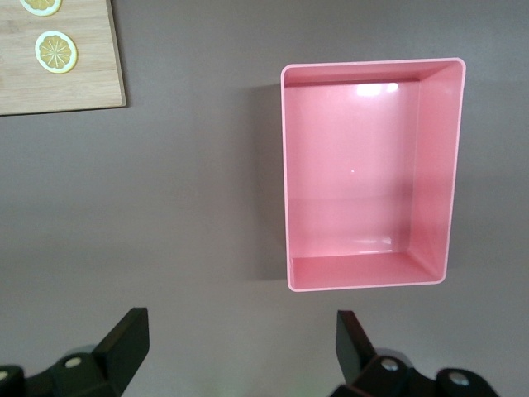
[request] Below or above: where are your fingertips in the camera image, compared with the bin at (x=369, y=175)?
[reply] below
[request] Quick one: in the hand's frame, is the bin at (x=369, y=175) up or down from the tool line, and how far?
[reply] up: 56 mm
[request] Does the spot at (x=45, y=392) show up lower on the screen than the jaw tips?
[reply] yes
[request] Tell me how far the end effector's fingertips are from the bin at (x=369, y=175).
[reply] about 433 mm
